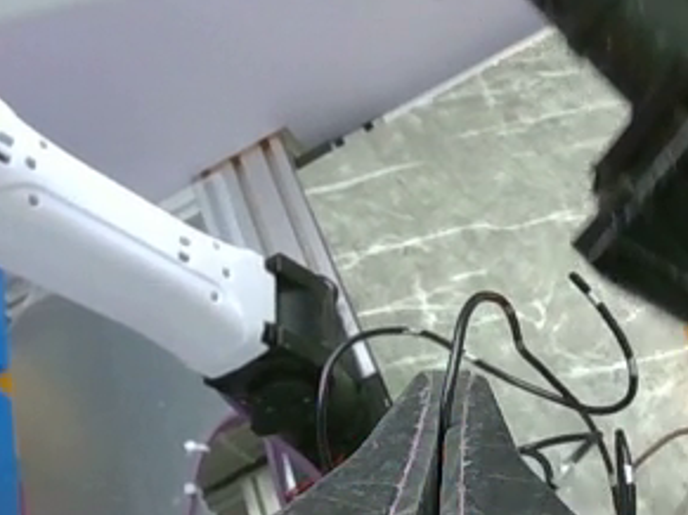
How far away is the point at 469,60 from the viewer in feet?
2.811

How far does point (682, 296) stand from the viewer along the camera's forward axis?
32.8 cm

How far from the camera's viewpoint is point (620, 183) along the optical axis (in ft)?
1.043

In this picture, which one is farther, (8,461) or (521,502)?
(8,461)

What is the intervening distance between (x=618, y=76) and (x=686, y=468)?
12.53 inches

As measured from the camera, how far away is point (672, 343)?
59.4 cm

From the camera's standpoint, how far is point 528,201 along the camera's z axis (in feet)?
2.330

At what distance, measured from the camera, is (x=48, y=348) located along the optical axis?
829 millimetres

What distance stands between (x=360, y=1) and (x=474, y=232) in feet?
0.728

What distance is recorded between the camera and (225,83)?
806 millimetres

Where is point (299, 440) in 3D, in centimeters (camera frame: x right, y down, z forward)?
(-2.7, 11.7, 60.1)

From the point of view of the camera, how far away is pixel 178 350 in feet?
1.756

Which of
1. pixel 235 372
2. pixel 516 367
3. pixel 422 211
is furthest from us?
pixel 422 211

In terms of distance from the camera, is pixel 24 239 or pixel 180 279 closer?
pixel 24 239

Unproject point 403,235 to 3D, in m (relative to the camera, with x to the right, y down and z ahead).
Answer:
(0.048, -0.018, 0.743)

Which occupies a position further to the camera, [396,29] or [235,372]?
[396,29]

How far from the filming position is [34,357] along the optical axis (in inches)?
32.68

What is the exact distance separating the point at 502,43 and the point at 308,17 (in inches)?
7.41

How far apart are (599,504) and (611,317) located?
132 millimetres

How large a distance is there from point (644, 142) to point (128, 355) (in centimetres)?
56.3

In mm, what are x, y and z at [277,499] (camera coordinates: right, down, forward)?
(-44, 166, 646)

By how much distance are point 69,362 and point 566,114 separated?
459 millimetres

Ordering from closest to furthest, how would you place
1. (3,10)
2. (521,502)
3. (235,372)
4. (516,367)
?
(521,502) → (3,10) → (235,372) → (516,367)
